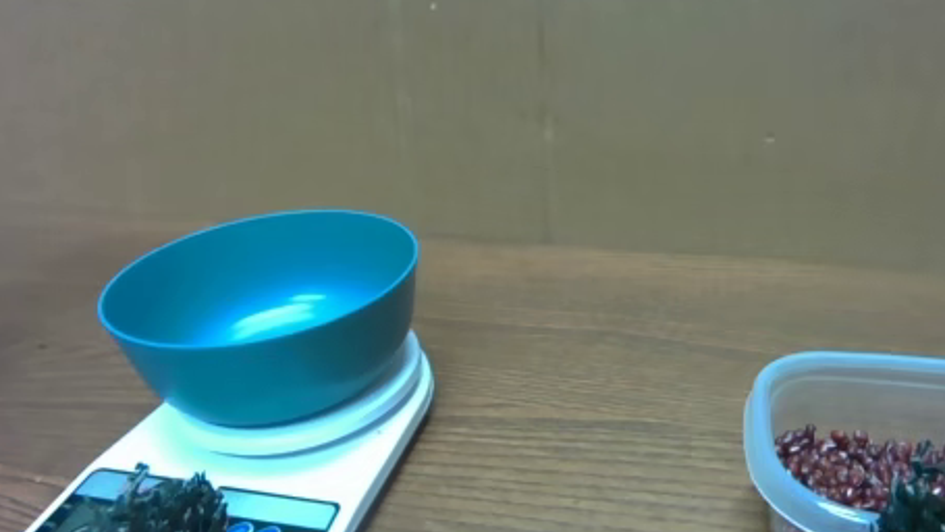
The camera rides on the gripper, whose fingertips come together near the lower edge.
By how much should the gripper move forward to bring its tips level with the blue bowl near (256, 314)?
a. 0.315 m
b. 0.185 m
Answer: a.
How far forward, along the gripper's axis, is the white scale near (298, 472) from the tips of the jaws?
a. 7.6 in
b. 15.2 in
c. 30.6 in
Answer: a.
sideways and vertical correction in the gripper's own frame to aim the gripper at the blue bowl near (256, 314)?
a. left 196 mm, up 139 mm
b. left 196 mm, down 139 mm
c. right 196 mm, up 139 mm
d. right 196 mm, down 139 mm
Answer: b.
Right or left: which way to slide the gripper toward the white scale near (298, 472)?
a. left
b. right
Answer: a.
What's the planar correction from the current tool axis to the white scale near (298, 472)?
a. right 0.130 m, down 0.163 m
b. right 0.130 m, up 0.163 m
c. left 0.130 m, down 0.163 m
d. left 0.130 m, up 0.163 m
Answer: c.
